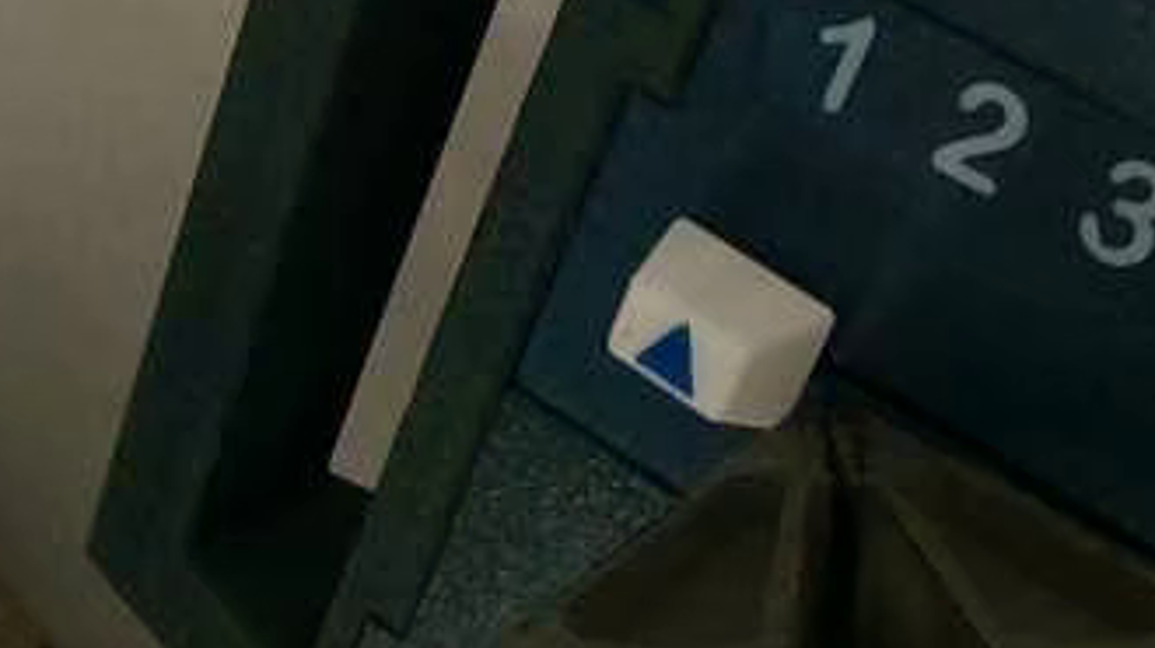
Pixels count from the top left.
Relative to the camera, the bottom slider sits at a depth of 14.0 centimetres.
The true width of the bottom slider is 1.9 centimetres.
